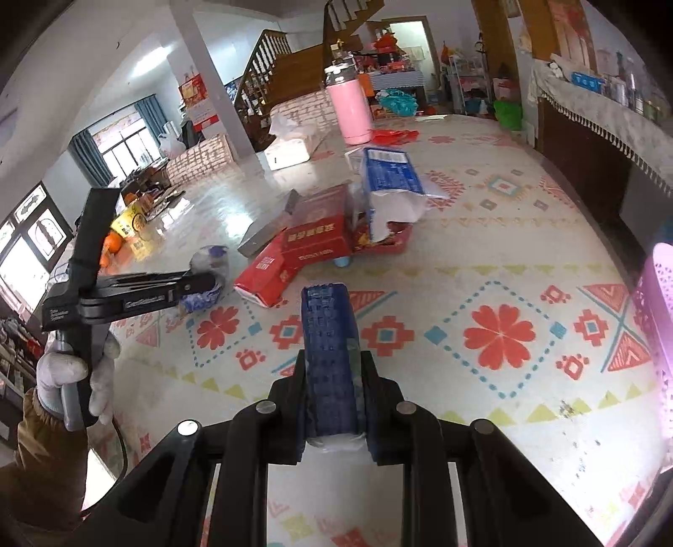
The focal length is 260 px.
- Of the two, the blue carton at [330, 357] and point [406, 399], which one is farther back?
- Point [406, 399]
- Give the depth of point [414, 265] relative to the camera. Say it as you would aloud.
- Twenty-two centimetres
- Tell me if point [222, 392] is nearer to the camera than 32 centimetres. (Y/N)
- Y
- Distance of point [210, 307] from the lens? Say it as you would aloud.
- Twenty-six centimetres
